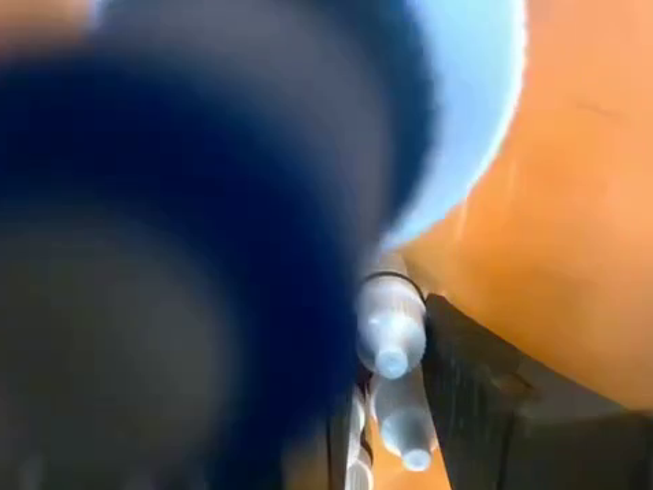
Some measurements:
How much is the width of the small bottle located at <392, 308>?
14 millimeters
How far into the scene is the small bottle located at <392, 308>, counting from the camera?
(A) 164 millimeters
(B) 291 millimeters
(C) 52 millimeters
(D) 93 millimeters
D
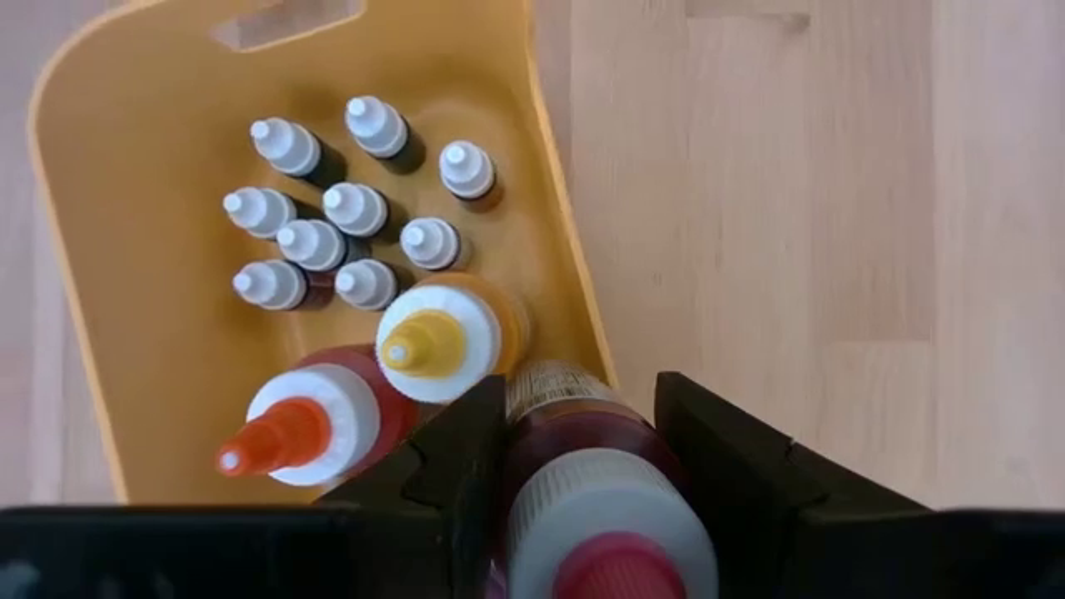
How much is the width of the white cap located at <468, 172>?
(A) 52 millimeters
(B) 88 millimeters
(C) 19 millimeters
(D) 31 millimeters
C
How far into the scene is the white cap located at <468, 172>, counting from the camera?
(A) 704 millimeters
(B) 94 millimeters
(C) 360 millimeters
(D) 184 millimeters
D
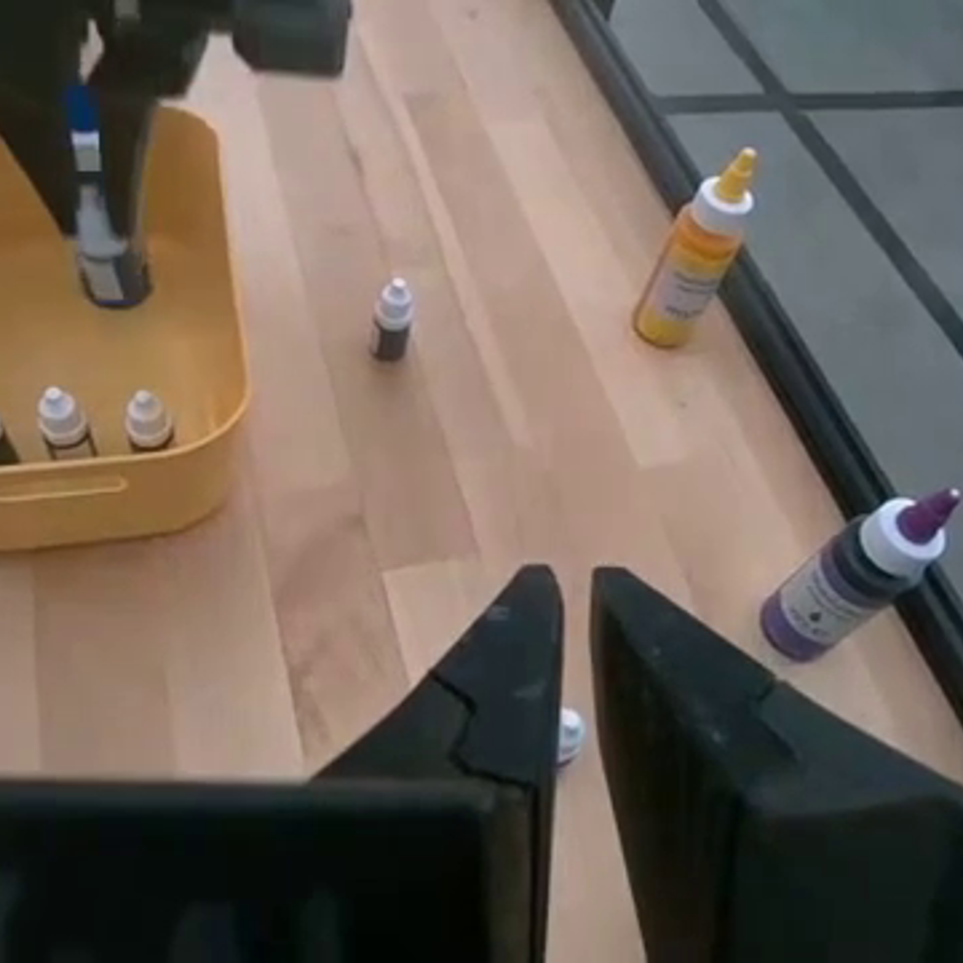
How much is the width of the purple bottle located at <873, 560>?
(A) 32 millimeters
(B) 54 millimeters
A
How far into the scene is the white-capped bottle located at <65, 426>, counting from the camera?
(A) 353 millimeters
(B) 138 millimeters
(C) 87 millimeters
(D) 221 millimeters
A
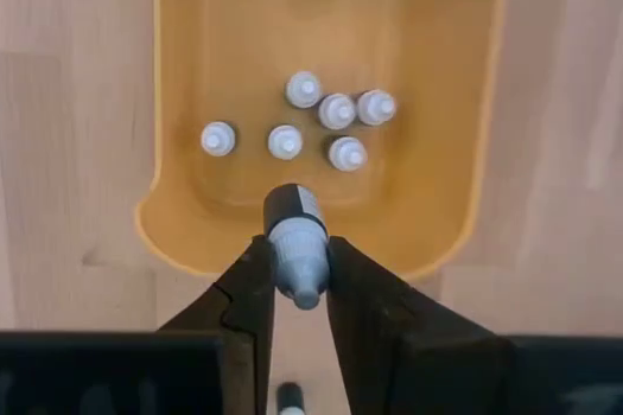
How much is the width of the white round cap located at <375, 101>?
18 millimeters
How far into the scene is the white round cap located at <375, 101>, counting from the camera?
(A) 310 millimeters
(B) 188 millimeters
B
